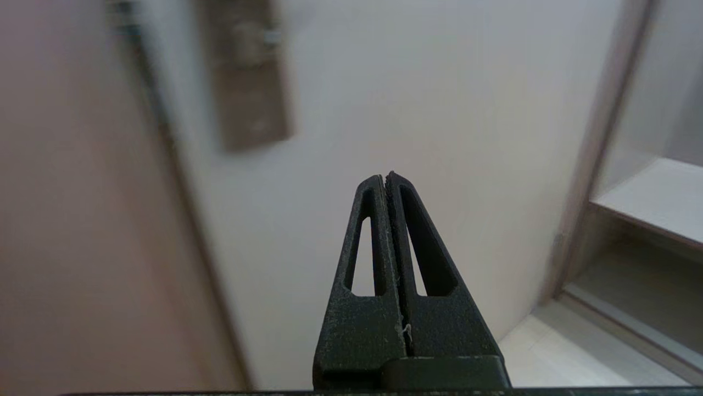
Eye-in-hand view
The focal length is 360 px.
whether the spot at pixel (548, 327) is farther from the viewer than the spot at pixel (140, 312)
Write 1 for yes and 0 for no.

1

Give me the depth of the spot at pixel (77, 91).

31.5cm

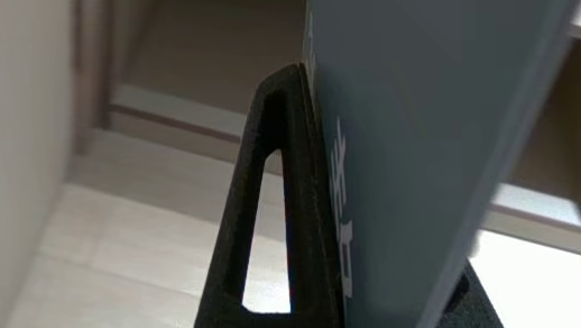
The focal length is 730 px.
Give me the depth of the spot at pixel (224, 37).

120.8cm

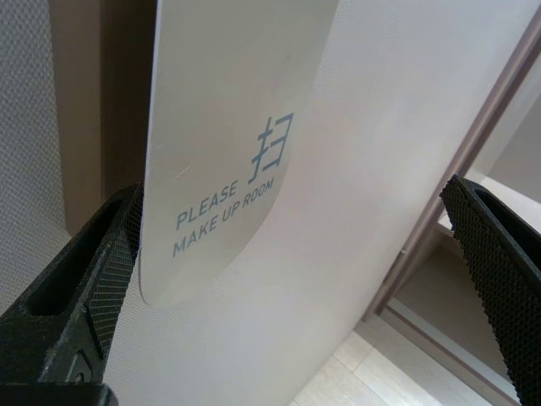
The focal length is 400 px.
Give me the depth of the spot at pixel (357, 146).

37.9cm

